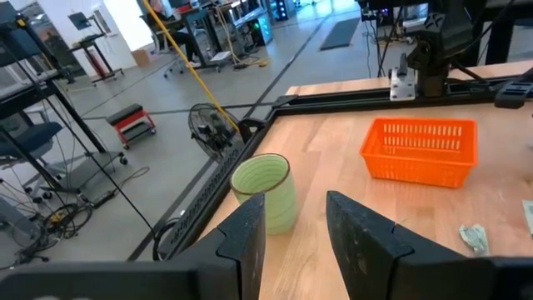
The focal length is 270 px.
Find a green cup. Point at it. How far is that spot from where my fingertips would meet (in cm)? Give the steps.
Where the fingertips would meet: pixel (293, 200), depth ≈ 11.0 cm
Green cup: pixel (261, 175), depth ≈ 40.7 cm
Forward = object depth − fingertip depth = 40.7 − 11.0 = 29.7 cm
Right of the fingertips ≈ -2.0 cm
Down from the fingertips ≈ 1.5 cm
Straight-line distance = √(forward² + right² + down²) = √(29.7² + (-2.0)² + 1.5²) = 29.8 cm
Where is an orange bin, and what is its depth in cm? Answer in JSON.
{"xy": [417, 150], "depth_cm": 47.0}
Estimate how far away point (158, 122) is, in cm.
356.4
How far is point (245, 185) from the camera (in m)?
0.391
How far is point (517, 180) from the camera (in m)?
0.369
